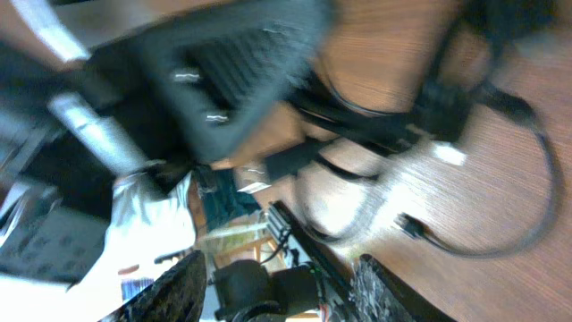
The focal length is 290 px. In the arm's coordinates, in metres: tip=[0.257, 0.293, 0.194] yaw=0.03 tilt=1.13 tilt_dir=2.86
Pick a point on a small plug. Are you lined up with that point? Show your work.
Small plug: at (412, 226)
Spot straight below the gripper: (570, 195)
Gap right in the picture ≈ -0.114 m
Gap up in the picture ≈ -0.062 m
Picture right, in the arm's axes = (cos(yaw), sin(yaw)) = (cos(0.03), sin(0.03)) = (1.000, 0.030)
Picture up, in the arm's axes = (-sin(yaw), cos(yaw)) = (-0.030, 1.000)
Move = gap right × picture right + gap up × picture up = -0.114 × (1.000, 0.030) + (-0.062) × (-0.030, 1.000) = (-0.112, -0.065) m
Goal = tip + move = (0.257, 0.293) + (-0.112, -0.065) = (0.145, 0.228) m
Distance to move = √((-0.112)² + (-0.065)²) = 0.129 m
Lined up (within 0.02 m)? 0.129 ≥ 0.02, so no
